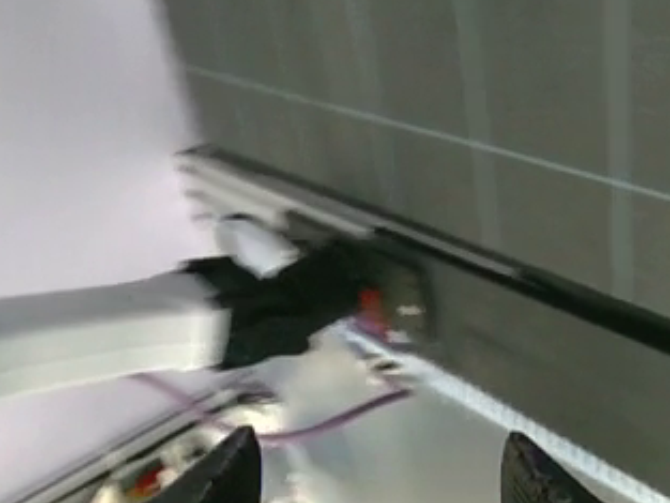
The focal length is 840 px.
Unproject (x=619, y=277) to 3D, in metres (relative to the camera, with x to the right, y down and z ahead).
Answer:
(0.159, 0.014, 0.458)

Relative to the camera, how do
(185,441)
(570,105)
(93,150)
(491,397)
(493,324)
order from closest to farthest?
(570,105), (493,324), (491,397), (93,150), (185,441)

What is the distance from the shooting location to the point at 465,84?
0.502 meters

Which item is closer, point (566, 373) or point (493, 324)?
point (566, 373)

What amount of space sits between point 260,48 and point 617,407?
0.396m

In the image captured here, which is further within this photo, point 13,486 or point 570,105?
point 13,486

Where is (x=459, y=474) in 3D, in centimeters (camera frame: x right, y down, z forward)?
(10.8, 19.4, 71.0)

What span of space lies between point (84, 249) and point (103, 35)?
8.51 inches

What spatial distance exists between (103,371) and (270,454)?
50.2 cm

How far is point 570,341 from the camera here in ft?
1.674

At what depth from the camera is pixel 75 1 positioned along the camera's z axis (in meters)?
0.828

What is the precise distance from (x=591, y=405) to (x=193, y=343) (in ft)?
0.899

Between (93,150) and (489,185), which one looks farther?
(93,150)

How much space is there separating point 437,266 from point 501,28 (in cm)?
19.3

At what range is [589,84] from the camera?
42.3cm

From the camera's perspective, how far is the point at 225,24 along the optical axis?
28.45 inches

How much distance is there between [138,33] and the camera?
870 millimetres

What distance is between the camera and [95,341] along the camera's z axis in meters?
0.547

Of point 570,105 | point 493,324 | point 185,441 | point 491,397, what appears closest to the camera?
point 570,105

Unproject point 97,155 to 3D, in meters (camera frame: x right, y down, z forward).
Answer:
(-0.239, -0.095, 0.882)

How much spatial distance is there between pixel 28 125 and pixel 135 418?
1.146 ft

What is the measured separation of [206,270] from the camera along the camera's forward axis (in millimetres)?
632

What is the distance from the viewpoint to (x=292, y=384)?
951 millimetres
